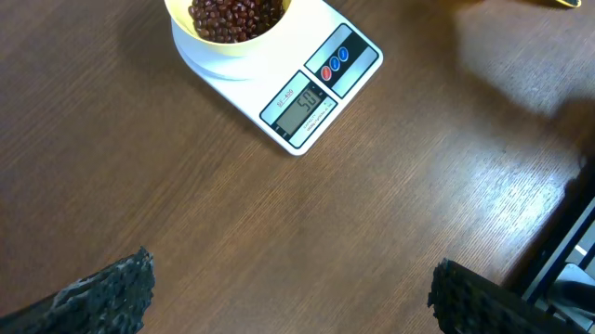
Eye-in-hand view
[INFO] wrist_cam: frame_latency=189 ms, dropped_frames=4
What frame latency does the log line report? 189 ms
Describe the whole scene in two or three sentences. A brown wood-grain surface fills most of the view, with a white digital scale near the top holding a yellow bowl of dark reddish-brown beans. Two black, textured gripper fingers reach in from the bottom corners. Part of a yellow object shows at the top right, and a dark edge runs along the right side.
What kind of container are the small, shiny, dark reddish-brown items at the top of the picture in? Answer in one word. Bowl
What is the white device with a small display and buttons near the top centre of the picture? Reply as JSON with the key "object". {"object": "digital scale"}
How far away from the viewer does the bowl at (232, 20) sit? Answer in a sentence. By my estimate, the bowl at (232, 20) is 30.0 centimetres from the camera.
